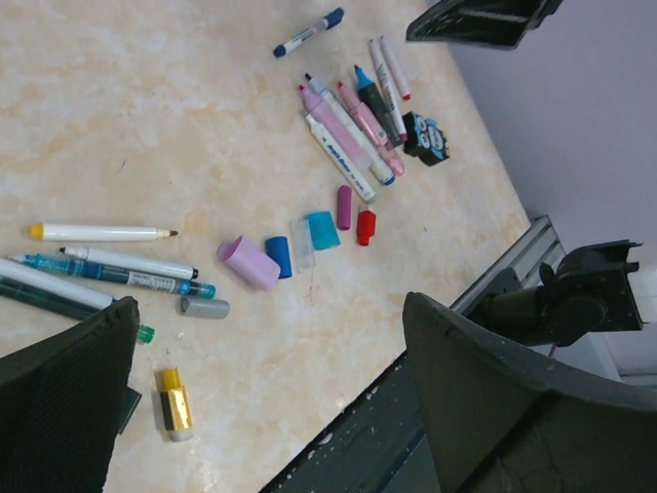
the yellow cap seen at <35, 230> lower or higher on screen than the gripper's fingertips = Higher
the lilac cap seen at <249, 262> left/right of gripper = Left
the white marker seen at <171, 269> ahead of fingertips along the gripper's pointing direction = 4 in
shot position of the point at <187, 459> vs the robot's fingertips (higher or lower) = Lower
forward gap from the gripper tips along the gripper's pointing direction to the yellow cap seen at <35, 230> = 3 in
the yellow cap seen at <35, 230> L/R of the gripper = Left
